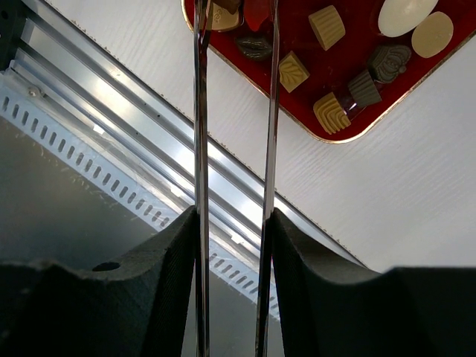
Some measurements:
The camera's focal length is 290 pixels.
Input: Right or left: which way to slide the gripper toward the dark red tray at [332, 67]?
Output: right
Input: I need to line up with the chocolate at [387, 61]. How far sideways? In centimetres, please.
Output: right by 10.2
Input: What is the depth gap between the gripper fingertips and the dark red tray, along the approach direction only? In centimetres, please.
Output: 11.9
